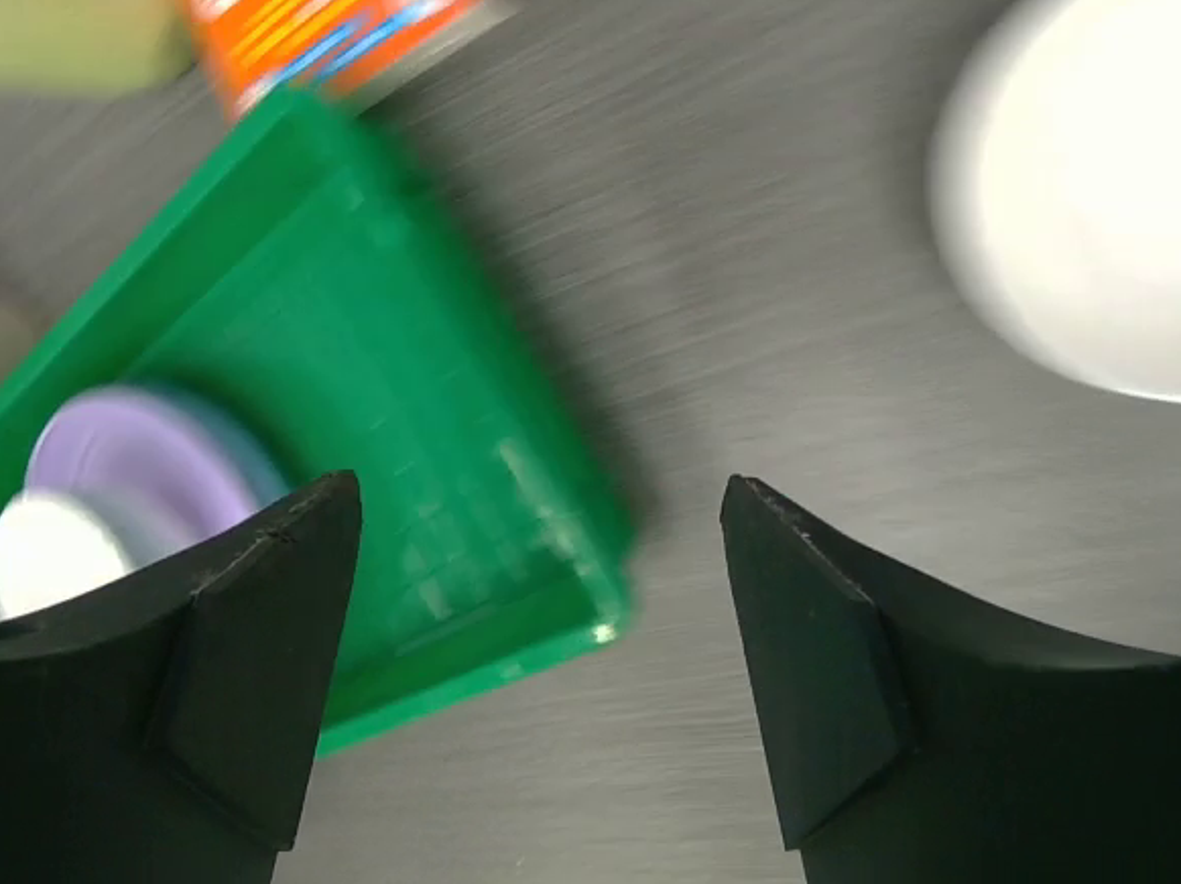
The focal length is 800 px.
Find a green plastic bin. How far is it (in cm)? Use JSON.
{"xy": [307, 289], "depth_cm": 38.8}
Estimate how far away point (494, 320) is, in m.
0.337
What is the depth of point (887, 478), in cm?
30.2
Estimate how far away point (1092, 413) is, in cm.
27.0
